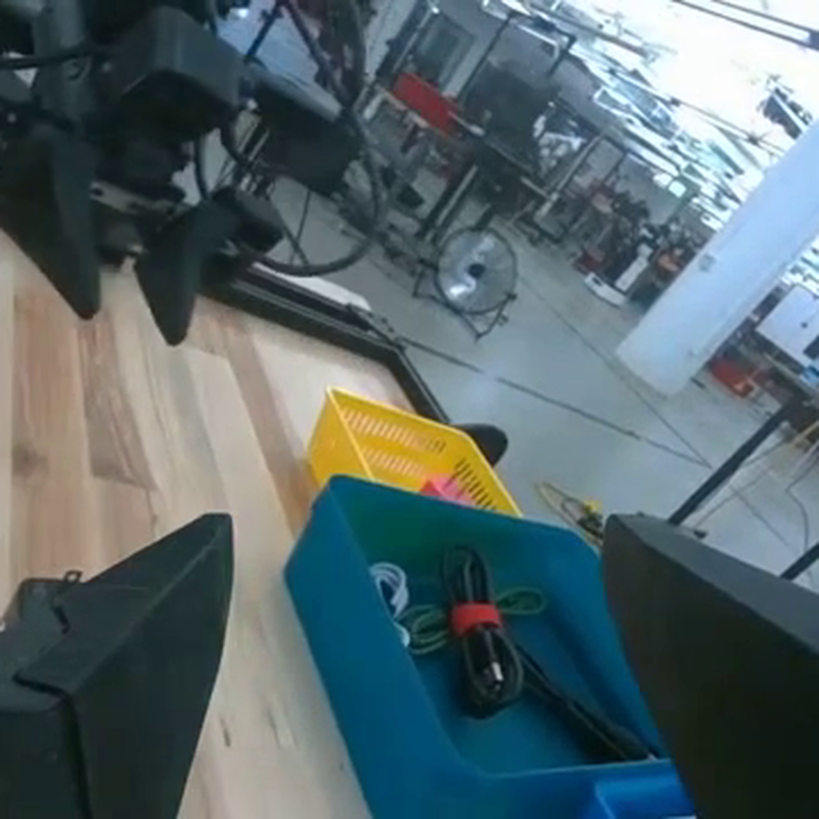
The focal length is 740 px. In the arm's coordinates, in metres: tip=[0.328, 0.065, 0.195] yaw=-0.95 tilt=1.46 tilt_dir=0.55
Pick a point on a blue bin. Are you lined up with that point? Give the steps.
Blue bin: pixel (456, 765)
Going straight down, the gripper lands: below the image
Error right in the image ≈ 0.143 m
Error up in the image ≈ 0.119 m
Image right, in the arm's axes = (cos(yaw), sin(yaw)) = (cos(-0.95), sin(-0.95)) = (0.582, -0.813)
Image up, in the arm's axes = (-sin(yaw), cos(yaw)) = (0.813, 0.582)
Move = error right × image right + error up × image up = 0.143 × (0.582, -0.813) + 0.119 × (0.813, 0.582) = (0.180, -0.047) m
Goal = tip + move = (0.328, 0.065) + (0.180, -0.047) = (0.508, 0.018) m
Distance to move = √(0.180² + (-0.047)²) = 0.186 m
Lined up (within 0.02 m)? 0.186 ≥ 0.02, so no
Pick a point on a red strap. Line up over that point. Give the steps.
Red strap: pixel (472, 615)
Going straight down, the gripper lands: below the image
Error right in the image ≈ 0.193 m
Error up in the image ≈ 0.259 m
Image right, in the arm's axes = (cos(yaw), sin(yaw)) = (cos(-0.95), sin(-0.95)) = (0.582, -0.813)
Image up, in the arm's axes = (-sin(yaw), cos(yaw)) = (0.813, 0.582)
Move = error right × image right + error up × image up = 0.193 × (0.582, -0.813) + 0.259 × (0.813, 0.582) = (0.323, -0.006) m
Goal = tip + move = (0.328, 0.065) + (0.323, -0.006) = (0.651, 0.059) m
Distance to move = √(0.323² + (-0.006)²) = 0.323 m
Lined up before moving (within 0.02 m)? 0.323 ≥ 0.02, so no
